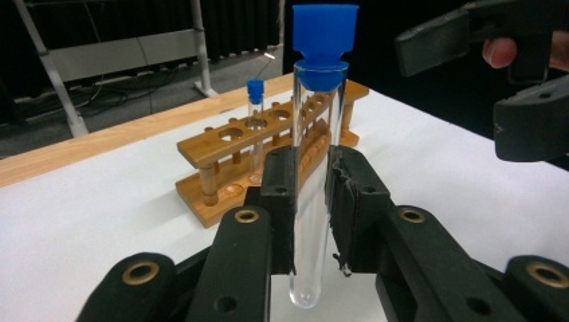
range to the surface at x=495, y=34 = 16 centimeters
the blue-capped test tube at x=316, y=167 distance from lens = 8 centimeters
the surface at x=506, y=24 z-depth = 16 centimeters
